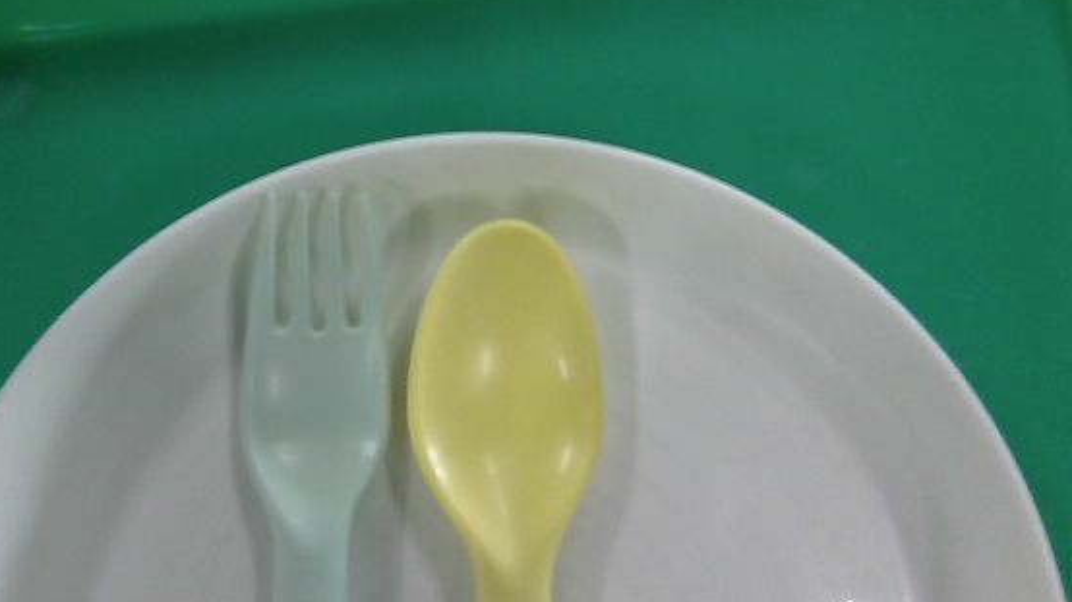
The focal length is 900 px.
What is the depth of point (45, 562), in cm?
15.0
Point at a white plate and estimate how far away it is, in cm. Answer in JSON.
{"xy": [763, 508], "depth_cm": 15.5}
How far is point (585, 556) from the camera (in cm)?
15.4
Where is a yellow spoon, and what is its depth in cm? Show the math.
Location: (506, 391)
Edges: (415, 459), (598, 459)
Apparent span = 598 − 415 = 183 px
Actual span ≈ 3.1 cm
Distance = focal length × actual span ÷ apparent span = 900 × 3.1 ÷ 183 = 15.2 cm
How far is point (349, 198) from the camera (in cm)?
15.4
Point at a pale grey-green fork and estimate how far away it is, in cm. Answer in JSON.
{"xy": [312, 413], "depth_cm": 15.2}
